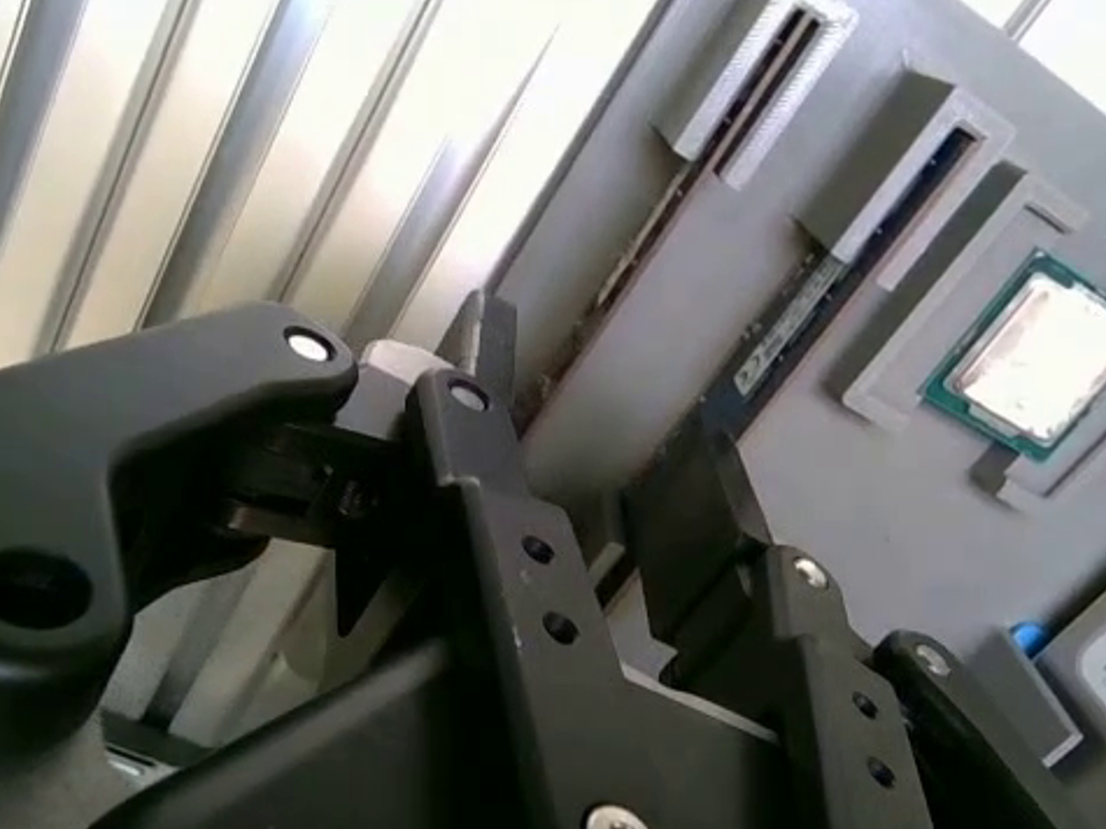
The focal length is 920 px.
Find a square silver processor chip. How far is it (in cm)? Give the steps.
Pixel: (1058, 338)
Edges: (995, 422), (1098, 295)
Size in the image = √((1098 − 995)² + (422 − 295)²) = 164 px
True size ≈ 3.3 cm
Distance from the camera = focal length × true size ÷ size in the image = 920 × 3.3 ÷ 164 = 18.5 cm
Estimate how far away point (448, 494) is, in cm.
9.7
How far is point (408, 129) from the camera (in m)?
0.186
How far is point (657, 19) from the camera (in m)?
0.177
